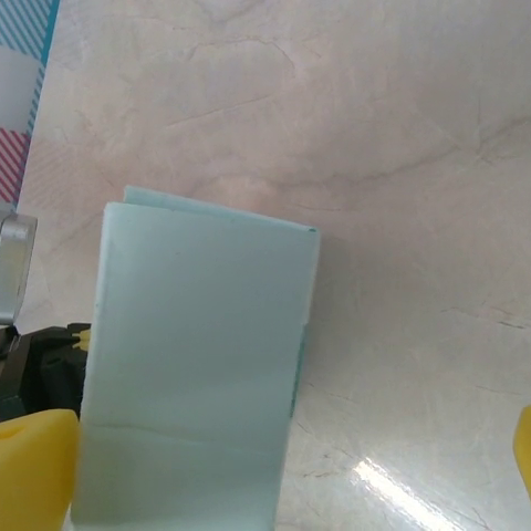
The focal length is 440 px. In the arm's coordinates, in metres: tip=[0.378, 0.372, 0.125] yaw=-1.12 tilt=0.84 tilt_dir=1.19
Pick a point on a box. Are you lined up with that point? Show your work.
Box: at (197, 366)
Going straight down, the gripper lands at: (297, 430)
Offset right in the picture ≈ -0.012 m
Offset up in the picture ≈ 0.015 m
Picture right, in the arm's axes = (cos(yaw), sin(yaw)) = (cos(-1.12), sin(-1.12)) = (0.436, -0.900)
Picture up, in the arm's axes = (-sin(yaw), cos(yaw)) = (0.900, 0.436)
Move = offset right × picture right + offset up × picture up = -0.012 × (0.436, -0.900) + 0.015 × (0.900, 0.436) = (0.008, 0.017) m
Goal = tip + move = (0.378, 0.372) + (0.008, 0.017) = (0.386, 0.389) m
Distance to move = √(0.008² + 0.017²) = 0.019 m
Lined up (within 0.02 m)? 0.019 < 0.02, so yes
